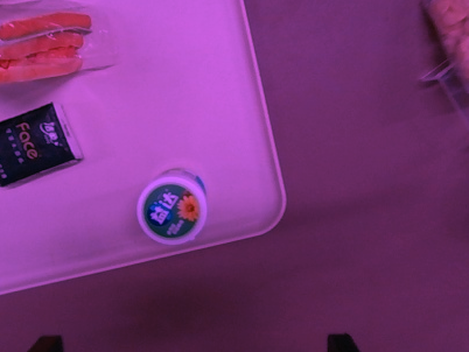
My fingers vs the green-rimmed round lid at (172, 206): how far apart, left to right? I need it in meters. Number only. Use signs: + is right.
-0.033

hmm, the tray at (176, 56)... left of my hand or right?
left

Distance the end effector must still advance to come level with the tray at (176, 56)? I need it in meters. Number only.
0.276

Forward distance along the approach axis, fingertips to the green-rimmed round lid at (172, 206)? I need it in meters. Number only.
0.187

